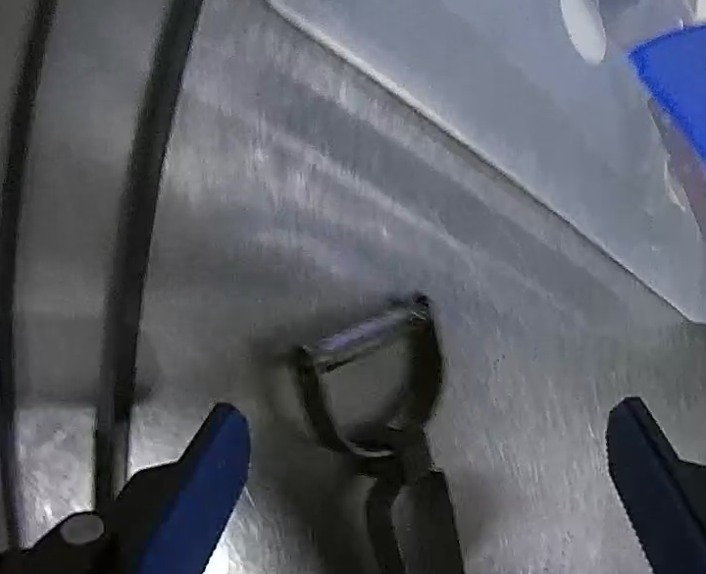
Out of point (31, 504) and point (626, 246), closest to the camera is point (31, 504).
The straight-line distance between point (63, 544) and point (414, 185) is 181 mm.
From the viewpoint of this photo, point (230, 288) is 178 mm away.
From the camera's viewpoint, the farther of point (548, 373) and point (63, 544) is point (548, 373).
